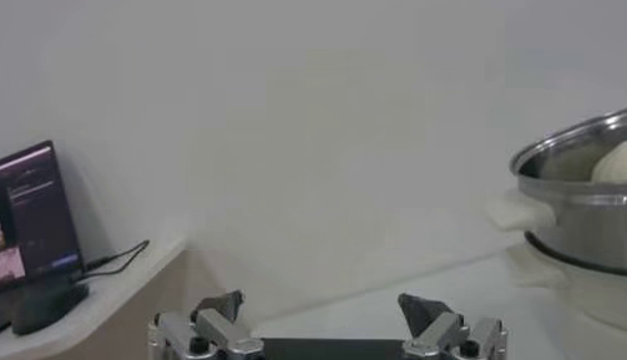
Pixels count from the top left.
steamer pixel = x=623, y=226
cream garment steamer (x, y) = Not in the image.
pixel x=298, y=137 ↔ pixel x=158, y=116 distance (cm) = 25
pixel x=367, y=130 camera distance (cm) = 70
